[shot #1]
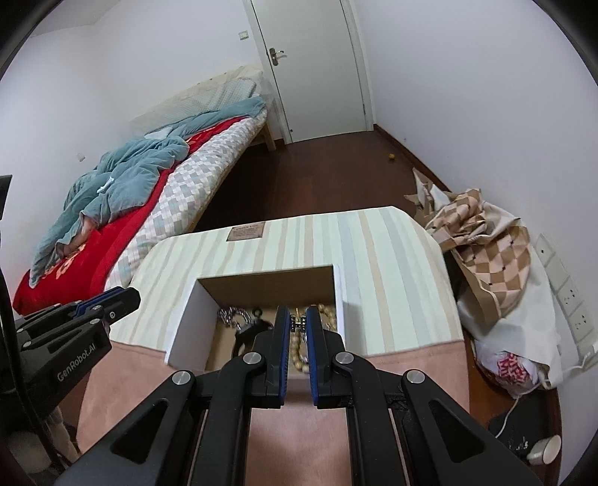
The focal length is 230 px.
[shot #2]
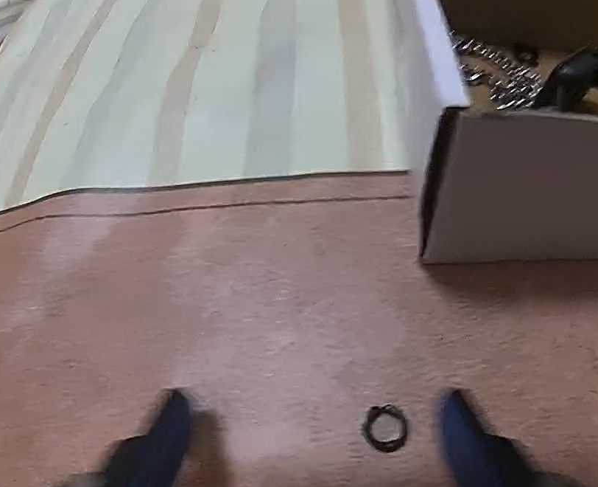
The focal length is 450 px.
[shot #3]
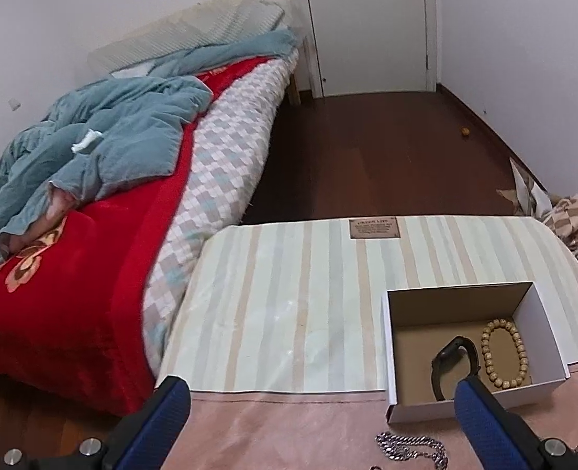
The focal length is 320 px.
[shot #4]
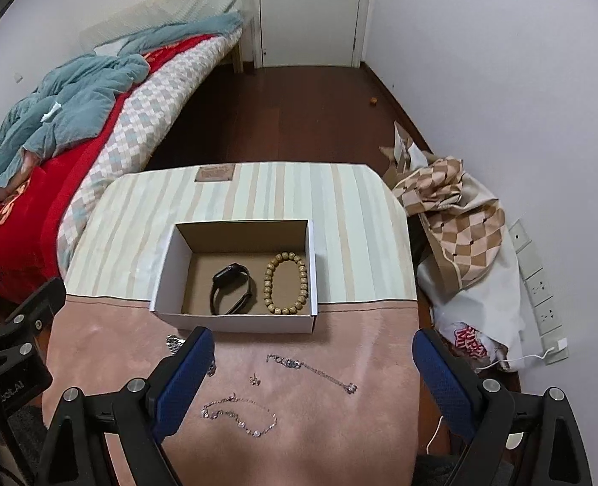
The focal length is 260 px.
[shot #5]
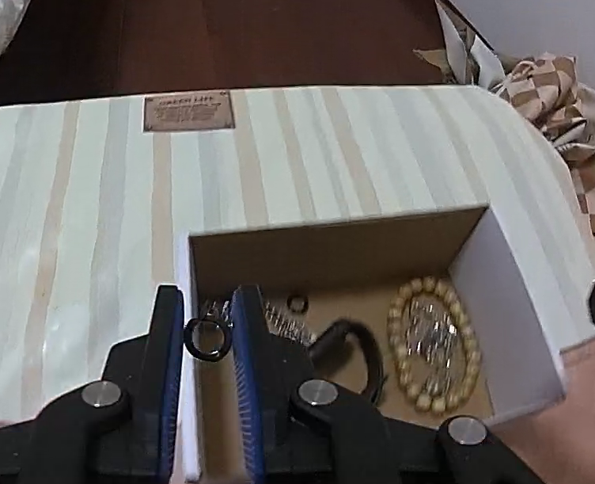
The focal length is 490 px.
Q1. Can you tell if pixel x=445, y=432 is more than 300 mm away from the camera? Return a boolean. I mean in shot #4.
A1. True

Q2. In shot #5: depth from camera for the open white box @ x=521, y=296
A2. Approximately 250 mm

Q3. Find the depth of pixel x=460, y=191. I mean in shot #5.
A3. Approximately 374 mm

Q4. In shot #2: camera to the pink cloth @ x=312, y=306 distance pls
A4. Approximately 143 mm

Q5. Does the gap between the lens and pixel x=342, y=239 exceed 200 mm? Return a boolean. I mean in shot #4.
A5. True

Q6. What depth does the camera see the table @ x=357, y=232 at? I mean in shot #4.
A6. Approximately 395 mm

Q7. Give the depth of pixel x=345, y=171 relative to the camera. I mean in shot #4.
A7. Approximately 466 mm

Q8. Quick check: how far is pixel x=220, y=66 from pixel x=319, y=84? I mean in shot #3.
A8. Approximately 907 mm

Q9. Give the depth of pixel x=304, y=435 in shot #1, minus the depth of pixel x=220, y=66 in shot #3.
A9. -1407 mm

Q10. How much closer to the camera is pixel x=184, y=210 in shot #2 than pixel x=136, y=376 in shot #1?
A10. 90 mm

